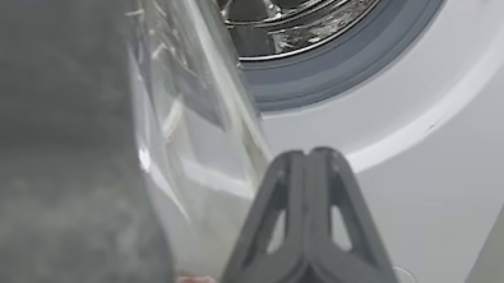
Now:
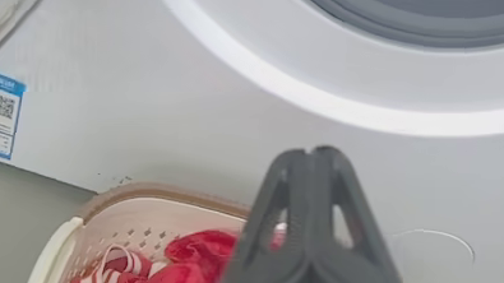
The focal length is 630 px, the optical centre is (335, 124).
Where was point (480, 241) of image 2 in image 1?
[414, 263]
